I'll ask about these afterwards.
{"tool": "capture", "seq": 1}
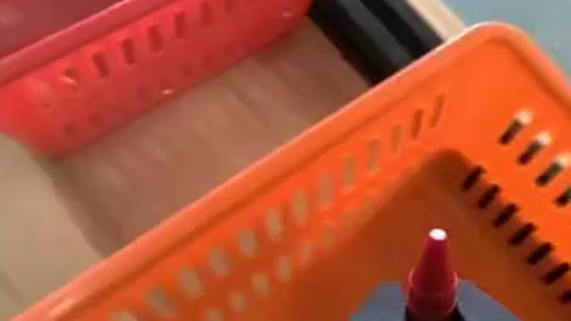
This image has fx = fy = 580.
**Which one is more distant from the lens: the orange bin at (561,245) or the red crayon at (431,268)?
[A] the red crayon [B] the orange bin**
[B] the orange bin

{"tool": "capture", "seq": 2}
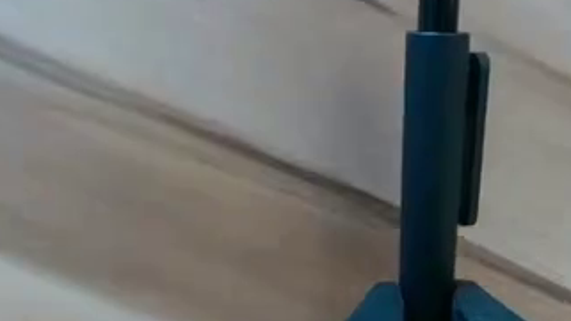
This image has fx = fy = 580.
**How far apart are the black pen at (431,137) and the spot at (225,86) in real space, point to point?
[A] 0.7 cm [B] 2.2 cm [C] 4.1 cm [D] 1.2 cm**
[C] 4.1 cm

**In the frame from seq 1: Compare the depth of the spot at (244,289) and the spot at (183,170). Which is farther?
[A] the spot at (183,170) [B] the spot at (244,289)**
[A] the spot at (183,170)

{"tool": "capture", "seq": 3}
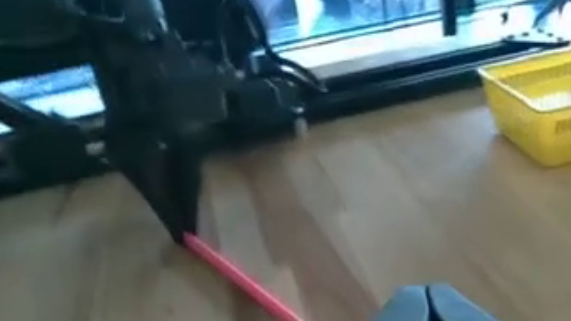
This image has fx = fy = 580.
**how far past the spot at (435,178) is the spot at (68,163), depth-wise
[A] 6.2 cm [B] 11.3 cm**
[B] 11.3 cm

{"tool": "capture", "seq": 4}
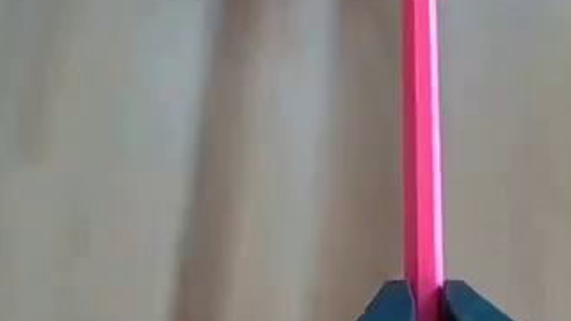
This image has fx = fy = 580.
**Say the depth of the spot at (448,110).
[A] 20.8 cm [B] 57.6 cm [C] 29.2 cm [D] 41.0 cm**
[A] 20.8 cm

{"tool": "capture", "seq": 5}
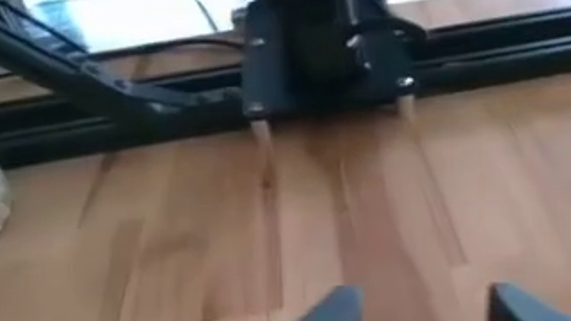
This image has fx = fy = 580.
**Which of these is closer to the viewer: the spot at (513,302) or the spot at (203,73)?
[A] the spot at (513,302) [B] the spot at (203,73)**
[A] the spot at (513,302)

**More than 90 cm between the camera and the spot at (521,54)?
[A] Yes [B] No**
[B] No

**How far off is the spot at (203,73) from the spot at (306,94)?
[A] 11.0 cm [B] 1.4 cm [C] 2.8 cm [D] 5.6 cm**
[A] 11.0 cm

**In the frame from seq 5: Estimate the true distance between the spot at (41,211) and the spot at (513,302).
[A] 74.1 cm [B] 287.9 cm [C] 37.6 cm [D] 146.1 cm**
[C] 37.6 cm

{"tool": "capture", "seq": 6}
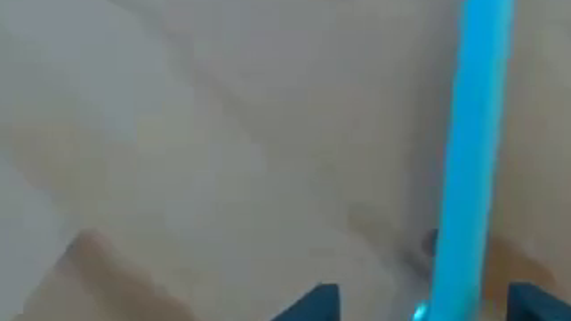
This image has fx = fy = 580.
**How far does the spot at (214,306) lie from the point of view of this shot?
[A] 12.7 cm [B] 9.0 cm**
[A] 12.7 cm

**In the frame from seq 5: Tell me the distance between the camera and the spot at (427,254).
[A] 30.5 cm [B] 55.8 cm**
[A] 30.5 cm

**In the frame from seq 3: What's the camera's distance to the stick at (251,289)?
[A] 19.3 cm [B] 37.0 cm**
[B] 37.0 cm

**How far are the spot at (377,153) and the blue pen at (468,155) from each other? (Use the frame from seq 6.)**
1.9 cm

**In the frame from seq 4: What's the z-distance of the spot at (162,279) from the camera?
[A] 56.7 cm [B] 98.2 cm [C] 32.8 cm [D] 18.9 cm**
[D] 18.9 cm

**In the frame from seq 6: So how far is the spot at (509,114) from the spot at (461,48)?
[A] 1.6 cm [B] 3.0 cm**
[A] 1.6 cm

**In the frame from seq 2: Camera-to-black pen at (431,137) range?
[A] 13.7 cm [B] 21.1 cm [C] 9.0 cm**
[C] 9.0 cm

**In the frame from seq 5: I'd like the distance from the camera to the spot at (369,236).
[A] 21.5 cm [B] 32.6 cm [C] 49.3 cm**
[B] 32.6 cm

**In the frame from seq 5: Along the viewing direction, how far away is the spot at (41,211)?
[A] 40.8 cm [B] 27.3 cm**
[A] 40.8 cm

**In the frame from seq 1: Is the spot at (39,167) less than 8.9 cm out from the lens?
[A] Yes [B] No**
[B] No

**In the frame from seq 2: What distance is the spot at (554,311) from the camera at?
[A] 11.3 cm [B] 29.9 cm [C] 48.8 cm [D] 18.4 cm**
[A] 11.3 cm

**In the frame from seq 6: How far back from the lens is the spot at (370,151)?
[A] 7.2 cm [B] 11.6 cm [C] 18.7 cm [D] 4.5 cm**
[B] 11.6 cm

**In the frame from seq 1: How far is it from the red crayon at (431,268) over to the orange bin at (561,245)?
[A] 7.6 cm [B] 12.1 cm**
[A] 7.6 cm

